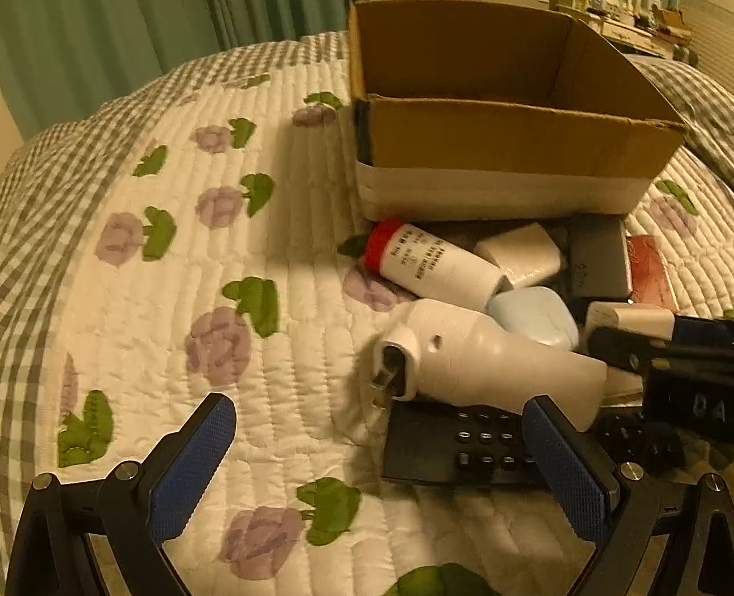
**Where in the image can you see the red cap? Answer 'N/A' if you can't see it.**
<382, 241>

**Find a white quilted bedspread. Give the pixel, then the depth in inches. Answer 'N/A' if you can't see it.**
<125, 323>, 6 inches

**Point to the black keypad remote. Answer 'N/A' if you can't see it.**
<464, 446>

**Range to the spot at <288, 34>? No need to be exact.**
~64 inches

